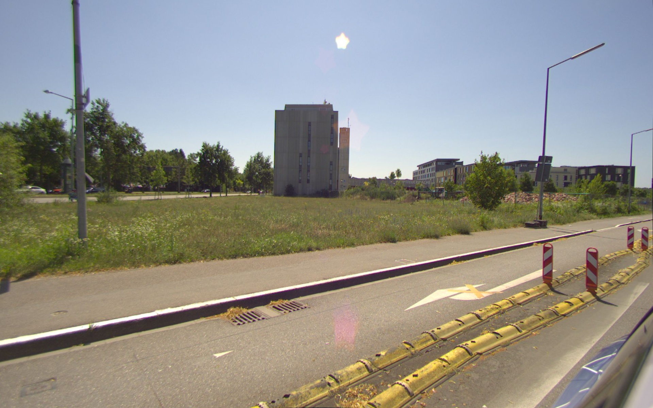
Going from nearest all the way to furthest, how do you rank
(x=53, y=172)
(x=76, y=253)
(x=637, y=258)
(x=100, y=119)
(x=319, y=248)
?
(x=76, y=253), (x=319, y=248), (x=637, y=258), (x=100, y=119), (x=53, y=172)

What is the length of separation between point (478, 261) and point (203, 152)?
63.5 meters

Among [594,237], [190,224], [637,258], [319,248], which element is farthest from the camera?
[594,237]

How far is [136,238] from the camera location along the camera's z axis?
24.0 feet

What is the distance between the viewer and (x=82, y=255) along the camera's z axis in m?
6.28

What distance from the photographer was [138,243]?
748cm

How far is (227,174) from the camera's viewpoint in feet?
244

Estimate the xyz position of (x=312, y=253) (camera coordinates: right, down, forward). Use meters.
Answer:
(-0.23, 1.20, 7.86)

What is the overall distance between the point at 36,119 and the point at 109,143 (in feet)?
110

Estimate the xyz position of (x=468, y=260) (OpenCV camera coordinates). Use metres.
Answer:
(3.65, 1.45, 8.39)

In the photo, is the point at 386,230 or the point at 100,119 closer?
the point at 386,230

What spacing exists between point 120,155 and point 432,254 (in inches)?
1457

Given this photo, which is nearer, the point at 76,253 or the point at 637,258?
the point at 76,253

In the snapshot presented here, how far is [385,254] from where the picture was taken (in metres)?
8.09

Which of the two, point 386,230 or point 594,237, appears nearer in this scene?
point 386,230

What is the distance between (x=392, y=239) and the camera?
402 inches

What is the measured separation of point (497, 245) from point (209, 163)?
6385 centimetres

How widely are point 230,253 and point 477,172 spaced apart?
27.9 metres

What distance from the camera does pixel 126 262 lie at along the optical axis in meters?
6.17

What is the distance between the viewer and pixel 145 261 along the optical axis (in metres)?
6.34

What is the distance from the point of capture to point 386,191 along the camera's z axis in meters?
75.0

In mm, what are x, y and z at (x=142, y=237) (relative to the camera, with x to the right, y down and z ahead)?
(-3906, 791, 7337)

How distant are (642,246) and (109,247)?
15.1 m
